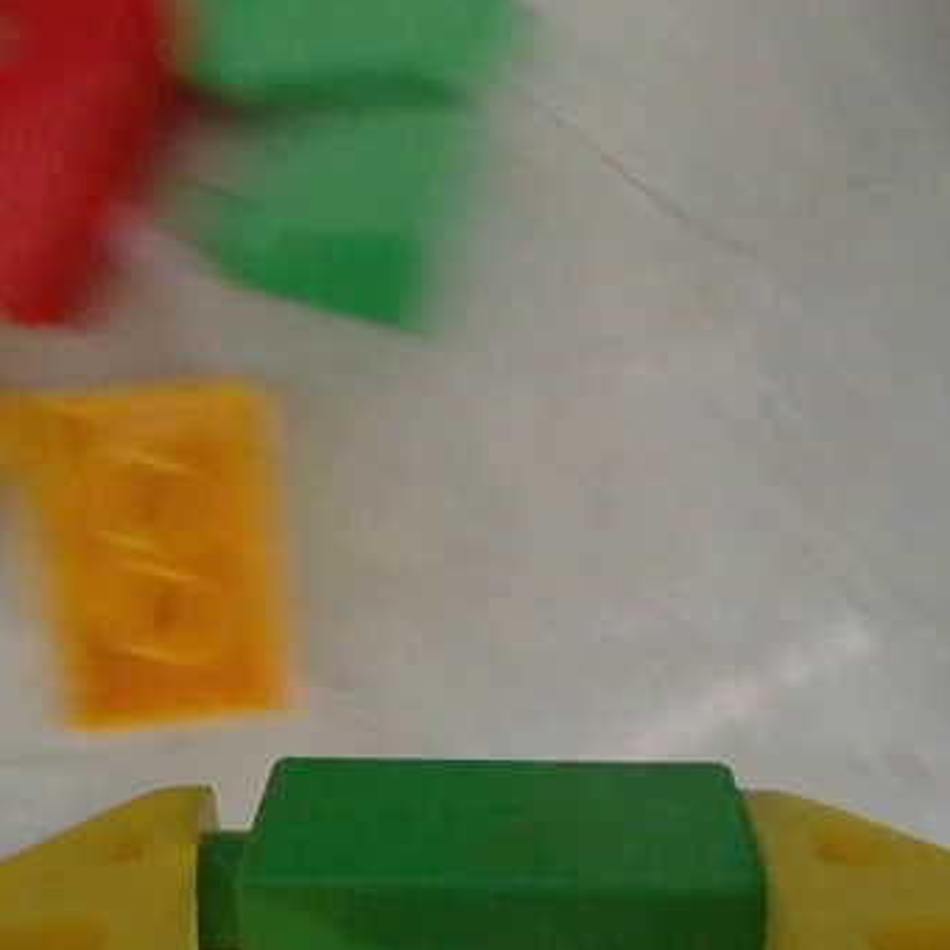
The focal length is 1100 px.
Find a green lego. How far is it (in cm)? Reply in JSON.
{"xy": [294, 23], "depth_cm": 13.9}
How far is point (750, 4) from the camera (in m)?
0.177
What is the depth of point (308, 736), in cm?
18.1
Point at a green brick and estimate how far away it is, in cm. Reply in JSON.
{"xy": [336, 216], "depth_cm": 14.2}
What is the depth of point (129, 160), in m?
0.146
